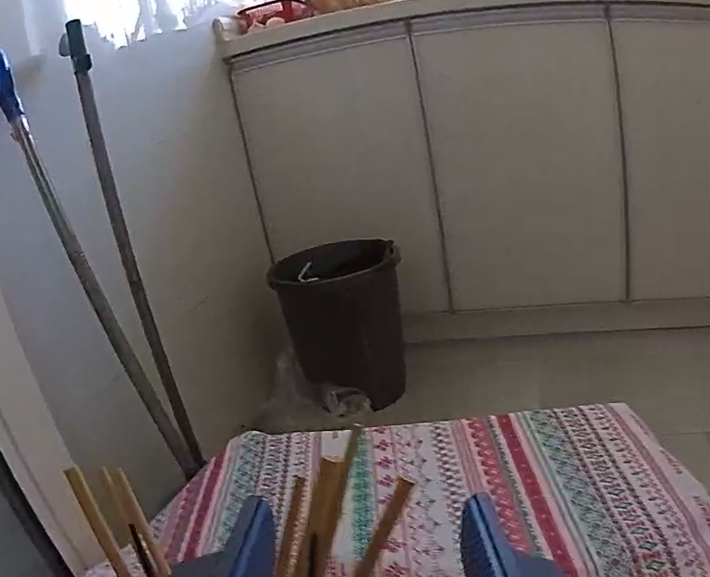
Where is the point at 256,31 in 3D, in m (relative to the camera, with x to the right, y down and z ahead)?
(-0.212, -0.562, 1.140)

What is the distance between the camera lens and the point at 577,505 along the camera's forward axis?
1.386 ft

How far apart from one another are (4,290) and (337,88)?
0.81 meters

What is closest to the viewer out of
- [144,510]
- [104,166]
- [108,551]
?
[108,551]

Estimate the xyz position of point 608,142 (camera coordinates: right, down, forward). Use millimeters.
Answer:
(510, -312, 1060)

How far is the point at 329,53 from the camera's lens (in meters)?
1.13

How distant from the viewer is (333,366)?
42.24 inches

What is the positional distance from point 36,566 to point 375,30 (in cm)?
108.2

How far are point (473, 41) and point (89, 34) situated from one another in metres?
0.71

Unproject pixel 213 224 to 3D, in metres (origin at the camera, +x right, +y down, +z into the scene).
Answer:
(-0.276, -0.130, 1.091)

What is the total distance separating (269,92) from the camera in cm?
119.0

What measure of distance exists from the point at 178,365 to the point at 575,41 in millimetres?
960

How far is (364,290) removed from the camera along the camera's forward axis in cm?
102.3

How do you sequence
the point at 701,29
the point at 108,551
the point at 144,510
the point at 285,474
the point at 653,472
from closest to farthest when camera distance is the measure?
the point at 108,551 → the point at 653,472 → the point at 285,474 → the point at 144,510 → the point at 701,29

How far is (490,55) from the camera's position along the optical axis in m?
1.06

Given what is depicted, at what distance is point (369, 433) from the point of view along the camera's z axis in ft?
1.92

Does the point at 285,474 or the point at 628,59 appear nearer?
the point at 285,474

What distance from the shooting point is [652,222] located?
3.592ft

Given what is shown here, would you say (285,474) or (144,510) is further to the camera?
(144,510)

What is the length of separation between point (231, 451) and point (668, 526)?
18.10 inches

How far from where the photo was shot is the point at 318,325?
1.05 metres

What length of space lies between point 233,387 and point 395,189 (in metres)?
0.53

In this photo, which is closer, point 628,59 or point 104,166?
point 104,166
